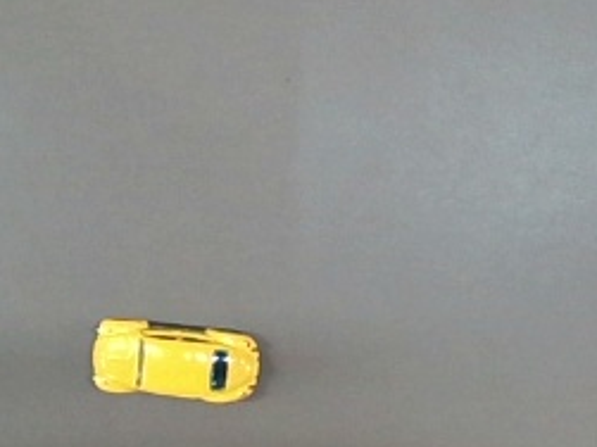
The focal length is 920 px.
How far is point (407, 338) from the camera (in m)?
0.598
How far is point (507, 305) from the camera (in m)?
0.596
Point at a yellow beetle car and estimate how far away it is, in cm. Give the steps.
Location: (179, 360)
Opposite edges: (93, 353), (261, 369)
Span in the image = √((261 − 93)² + (369 − 353)²) = 169 px
Real span ≈ 10.5 cm
Depth = focal length × real span / span in the image = 920 × 10.5 / 169 = 57.2 cm
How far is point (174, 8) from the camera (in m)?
0.581
